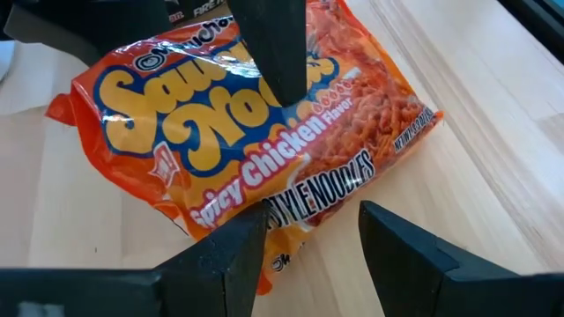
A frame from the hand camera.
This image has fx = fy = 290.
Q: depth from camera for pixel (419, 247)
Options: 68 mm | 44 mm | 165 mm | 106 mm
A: 68 mm
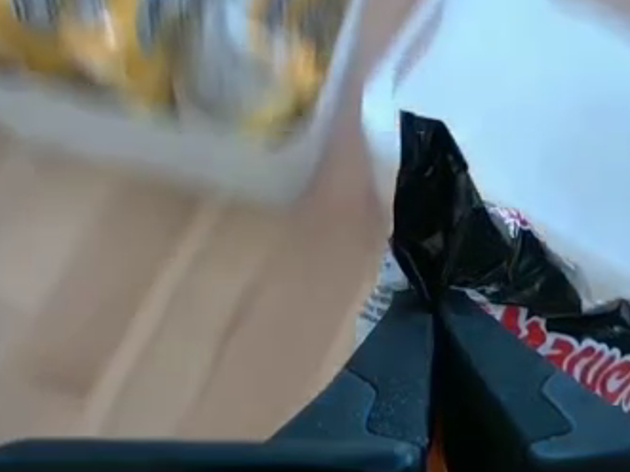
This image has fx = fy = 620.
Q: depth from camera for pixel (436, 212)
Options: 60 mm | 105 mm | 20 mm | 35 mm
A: 105 mm
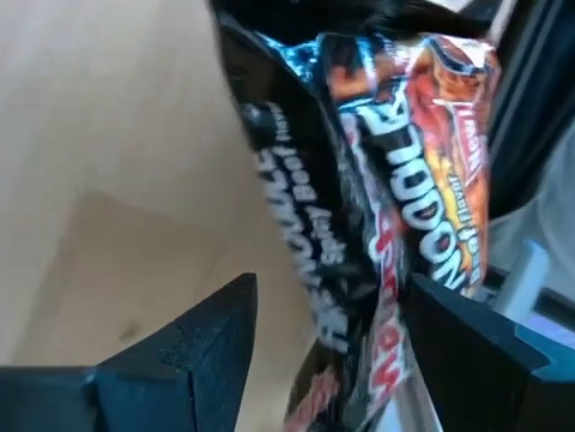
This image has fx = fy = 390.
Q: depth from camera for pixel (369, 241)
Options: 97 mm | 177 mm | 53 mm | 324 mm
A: 97 mm
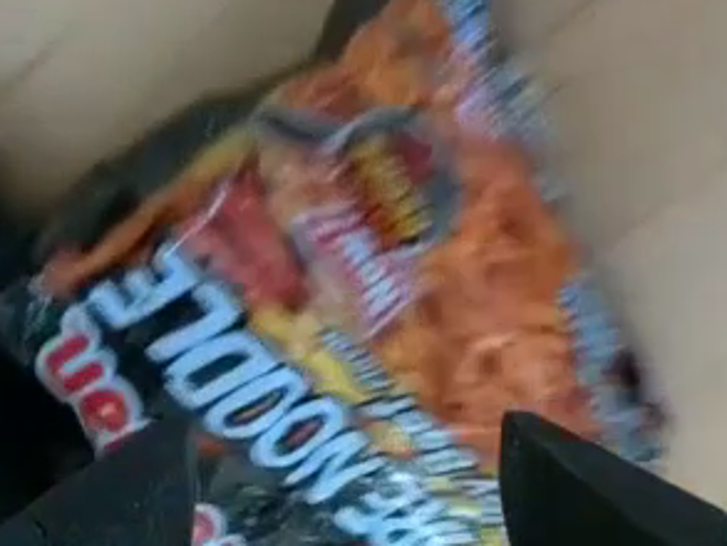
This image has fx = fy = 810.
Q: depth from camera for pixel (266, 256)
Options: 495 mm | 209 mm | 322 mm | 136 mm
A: 136 mm
